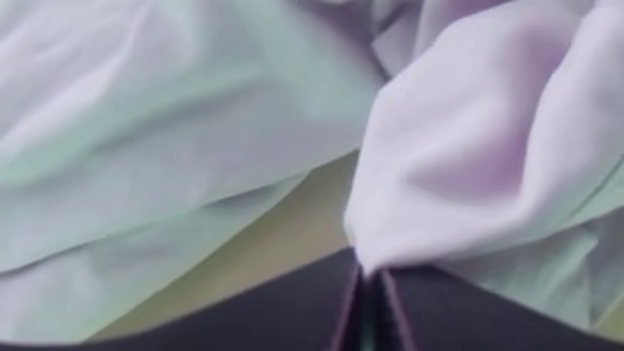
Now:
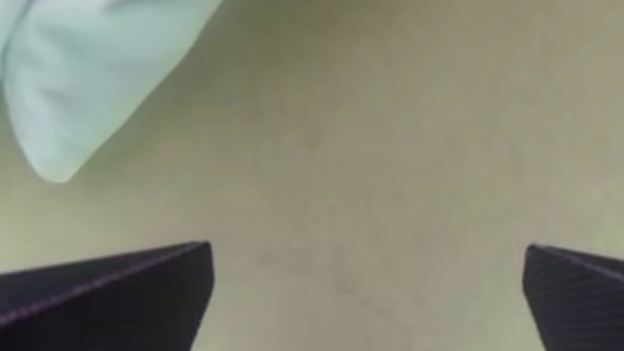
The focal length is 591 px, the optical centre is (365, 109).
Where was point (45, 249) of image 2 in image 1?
out of view
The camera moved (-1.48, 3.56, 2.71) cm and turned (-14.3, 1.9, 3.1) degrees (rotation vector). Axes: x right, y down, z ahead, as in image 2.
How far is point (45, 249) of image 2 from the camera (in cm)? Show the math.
Match in image 1: out of view, so can't triangulate
Depth by eye ≈ 21.2 cm
